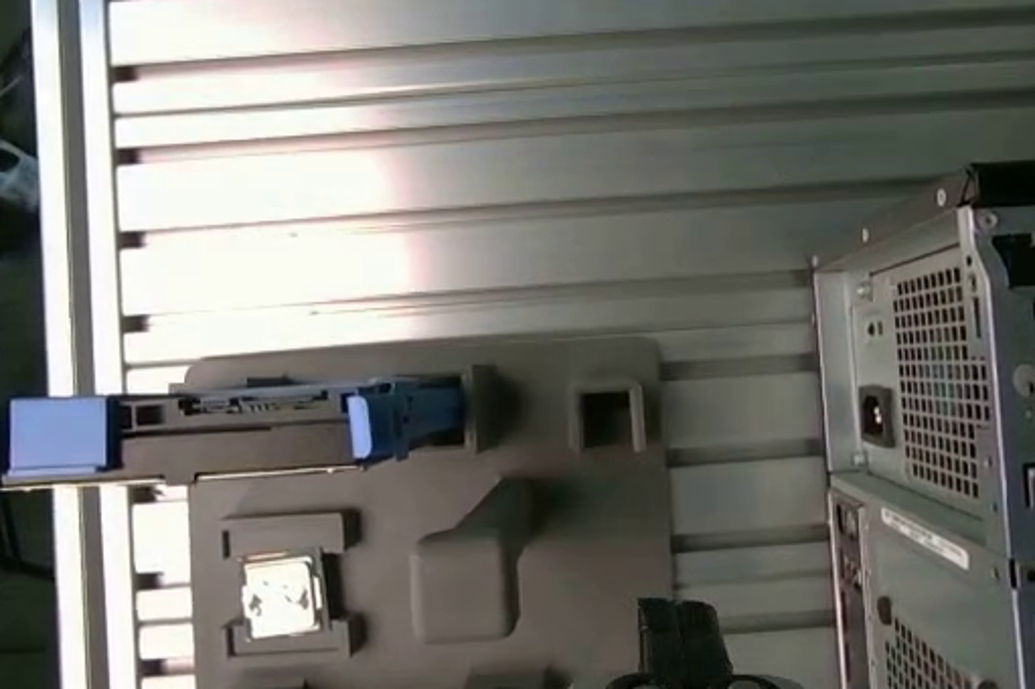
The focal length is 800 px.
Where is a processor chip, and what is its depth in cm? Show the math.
Location: (282, 592)
Edges: (242, 597), (323, 597)
Span in the image = 323 − 242 = 81 px
Actual span ≈ 3.5 cm
Distance from the camera = focal length × actual span ÷ span in the image = 800 × 3.5 ÷ 81 = 34.6 cm
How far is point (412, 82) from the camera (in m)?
0.382
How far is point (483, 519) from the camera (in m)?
0.262
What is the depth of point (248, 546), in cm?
35.6
